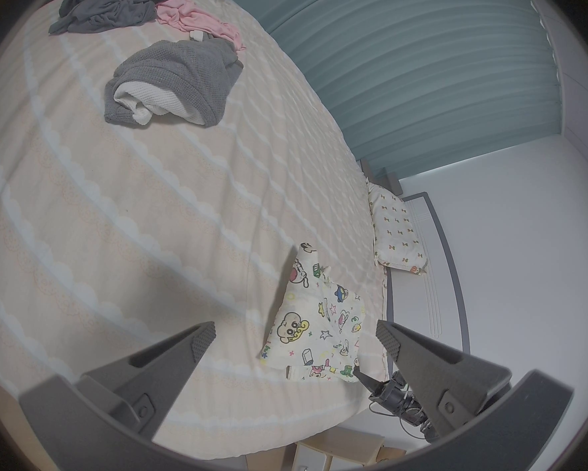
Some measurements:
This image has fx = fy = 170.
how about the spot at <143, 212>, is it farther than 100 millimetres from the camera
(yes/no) yes
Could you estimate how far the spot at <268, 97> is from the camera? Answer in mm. 408 millimetres
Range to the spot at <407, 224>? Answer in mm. 1100 millimetres
